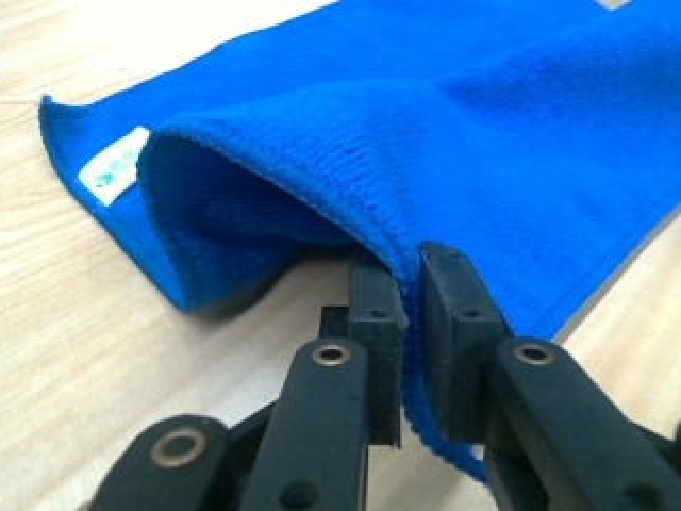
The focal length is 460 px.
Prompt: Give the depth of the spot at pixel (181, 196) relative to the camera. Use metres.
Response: 0.113 metres

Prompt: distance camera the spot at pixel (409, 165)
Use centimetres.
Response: 13.7 centimetres

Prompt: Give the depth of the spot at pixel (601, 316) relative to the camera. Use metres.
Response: 0.158 metres

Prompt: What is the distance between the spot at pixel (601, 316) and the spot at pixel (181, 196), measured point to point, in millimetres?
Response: 142 millimetres

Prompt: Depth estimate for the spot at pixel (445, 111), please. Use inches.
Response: 6.7 inches

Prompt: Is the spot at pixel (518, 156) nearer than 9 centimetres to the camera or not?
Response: no

